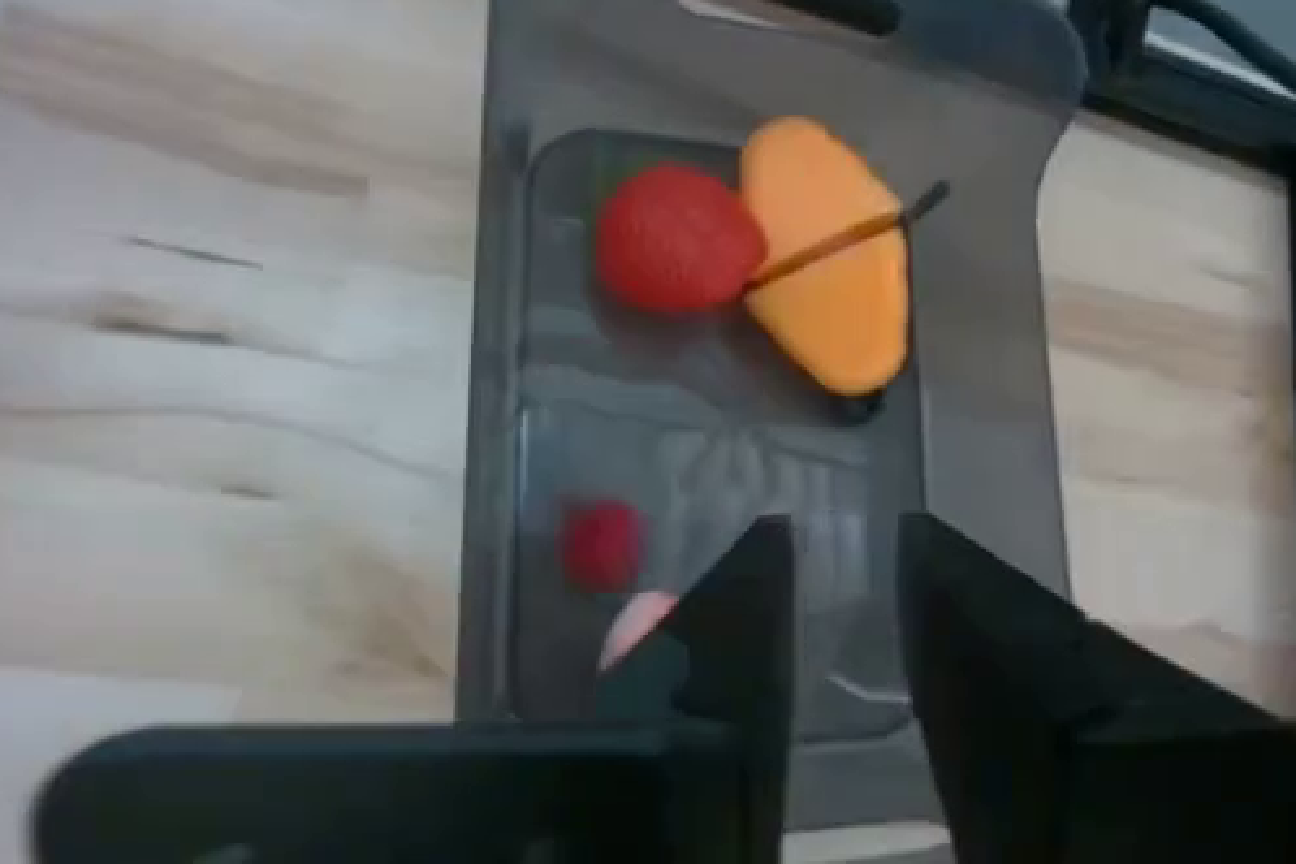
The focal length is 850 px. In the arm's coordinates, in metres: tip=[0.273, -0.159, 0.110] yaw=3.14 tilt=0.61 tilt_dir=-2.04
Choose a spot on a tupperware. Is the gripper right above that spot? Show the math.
Tupperware: pixel (740, 373)
Going straight down, the gripper lands at: (661, 549)
Offset right in the image ≈ 0.023 m
Offset up in the image ≈ 0.052 m
Image right, in the arm's axes = (cos(yaw), sin(yaw)) = (cos(3.14), sin(3.14)) = (-1.000, 0.002)
Image up, in the arm's axes = (-sin(yaw), cos(yaw)) = (-0.002, -1.000)
Move = offset right × image right + offset up × image up = 0.023 × (-1.000, 0.002) + 0.052 × (-0.002, -1.000) = (-0.023, -0.052) m
New position = tip + move = (0.273, -0.159) + (-0.023, -0.052) = (0.250, -0.211) m
Distance to move = √((-0.023)² + (-0.052)²) = 0.057 m
Lined up (within 0.02 m)? 0.057 ≥ 0.02, so no
